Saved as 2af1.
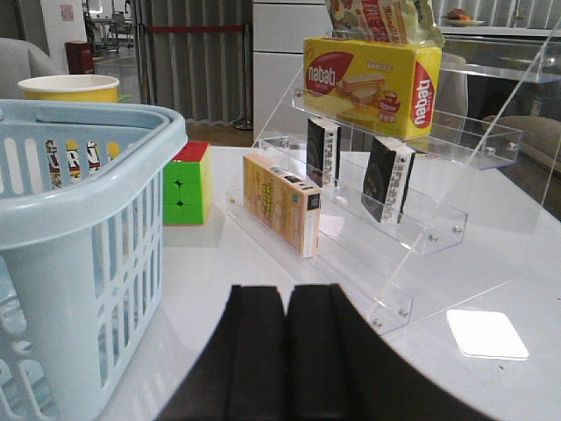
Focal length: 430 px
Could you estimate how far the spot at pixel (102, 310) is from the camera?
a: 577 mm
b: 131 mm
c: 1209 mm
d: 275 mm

d

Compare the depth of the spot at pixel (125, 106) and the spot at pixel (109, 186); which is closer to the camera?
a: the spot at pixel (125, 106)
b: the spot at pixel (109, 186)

b

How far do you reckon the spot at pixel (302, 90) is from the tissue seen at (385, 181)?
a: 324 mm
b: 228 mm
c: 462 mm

b

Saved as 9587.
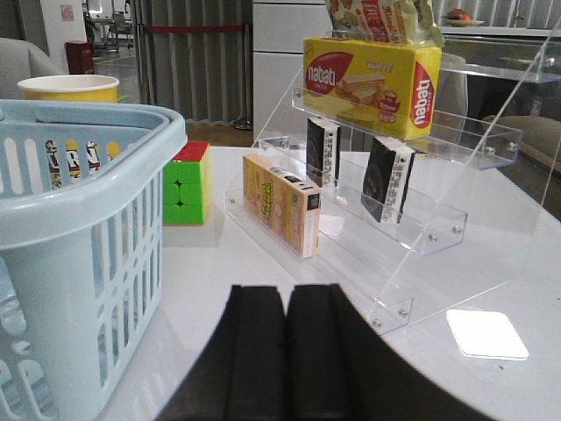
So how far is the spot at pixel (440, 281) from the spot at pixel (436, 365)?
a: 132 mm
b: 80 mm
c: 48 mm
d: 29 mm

a

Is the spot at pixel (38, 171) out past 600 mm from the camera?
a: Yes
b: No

b

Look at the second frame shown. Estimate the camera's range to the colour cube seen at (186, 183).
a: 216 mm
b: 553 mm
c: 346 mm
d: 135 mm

b

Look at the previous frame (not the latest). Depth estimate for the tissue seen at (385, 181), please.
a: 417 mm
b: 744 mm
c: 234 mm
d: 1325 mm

a

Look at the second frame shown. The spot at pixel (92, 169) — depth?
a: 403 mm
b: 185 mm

a

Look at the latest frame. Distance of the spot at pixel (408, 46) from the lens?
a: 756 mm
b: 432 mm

b

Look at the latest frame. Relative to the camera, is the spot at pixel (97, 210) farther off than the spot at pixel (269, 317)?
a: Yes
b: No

a

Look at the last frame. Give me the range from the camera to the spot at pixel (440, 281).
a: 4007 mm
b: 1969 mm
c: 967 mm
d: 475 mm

d

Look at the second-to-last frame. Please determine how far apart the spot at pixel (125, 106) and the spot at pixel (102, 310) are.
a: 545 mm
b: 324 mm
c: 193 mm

c

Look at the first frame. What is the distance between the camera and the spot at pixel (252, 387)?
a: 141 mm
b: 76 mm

b

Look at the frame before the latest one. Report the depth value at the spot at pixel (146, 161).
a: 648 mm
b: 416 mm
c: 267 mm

c

